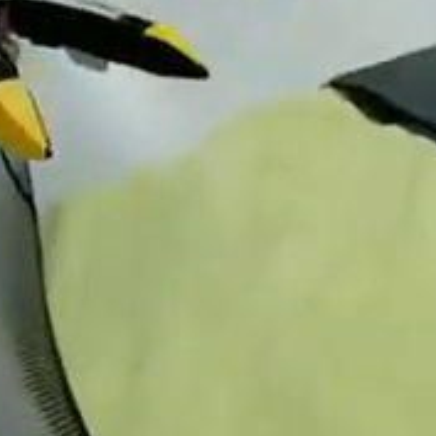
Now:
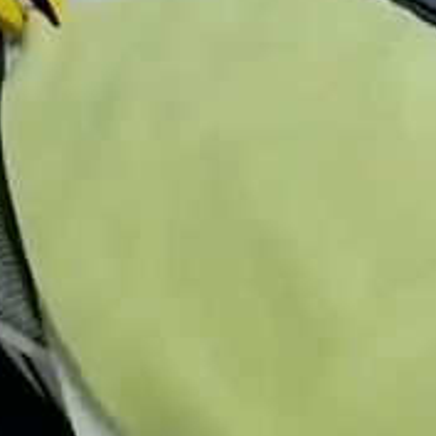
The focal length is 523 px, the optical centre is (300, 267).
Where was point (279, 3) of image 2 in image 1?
[300, 160]
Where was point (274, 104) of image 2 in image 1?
[315, 286]
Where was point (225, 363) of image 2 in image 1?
out of view
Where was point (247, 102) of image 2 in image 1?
[289, 287]
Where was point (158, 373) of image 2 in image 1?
out of view
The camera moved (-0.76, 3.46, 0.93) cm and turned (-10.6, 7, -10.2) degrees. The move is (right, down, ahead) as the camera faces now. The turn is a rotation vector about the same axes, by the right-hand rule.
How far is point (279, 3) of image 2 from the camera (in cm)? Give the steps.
In image 1: (300, 160)
Lens distortion: too large to triangulate
Depth by eye ~ 28.4 cm
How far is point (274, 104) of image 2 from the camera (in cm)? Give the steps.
In image 1: (315, 286)
Lens distortion: too large to triangulate
Depth by eye ~ 21.5 cm
